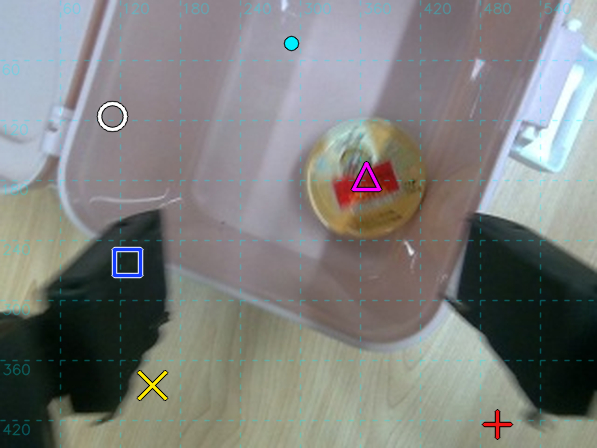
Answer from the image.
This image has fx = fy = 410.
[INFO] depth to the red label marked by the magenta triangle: 0.254 m
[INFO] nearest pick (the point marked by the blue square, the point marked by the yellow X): the point marked by the blue square
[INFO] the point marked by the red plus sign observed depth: 0.268 m
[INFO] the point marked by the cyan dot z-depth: 0.266 m
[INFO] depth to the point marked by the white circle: 0.169 m
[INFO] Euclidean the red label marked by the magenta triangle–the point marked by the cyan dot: 0.101 m
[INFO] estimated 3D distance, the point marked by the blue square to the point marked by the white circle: 0.117 m
